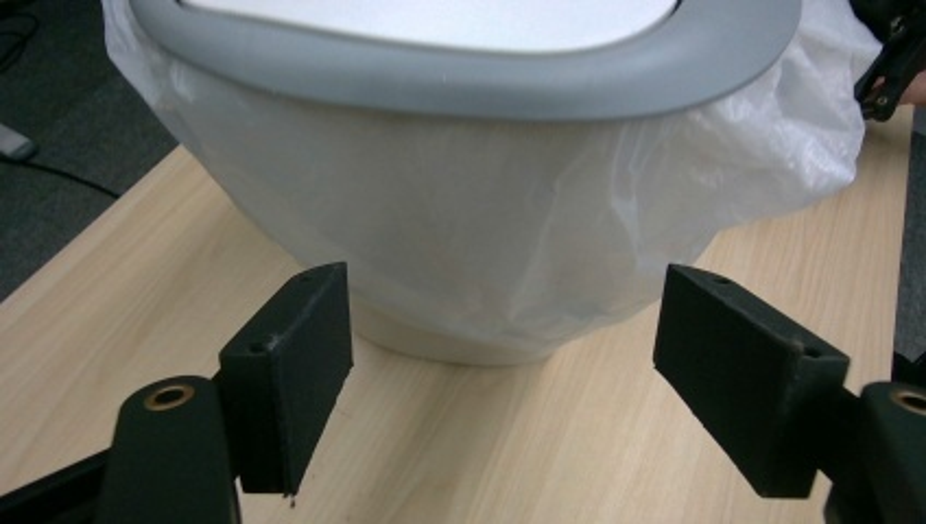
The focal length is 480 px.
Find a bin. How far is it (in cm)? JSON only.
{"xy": [459, 219], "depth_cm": 14.9}
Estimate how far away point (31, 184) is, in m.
1.289
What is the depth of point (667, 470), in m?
0.301
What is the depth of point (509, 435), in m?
0.311
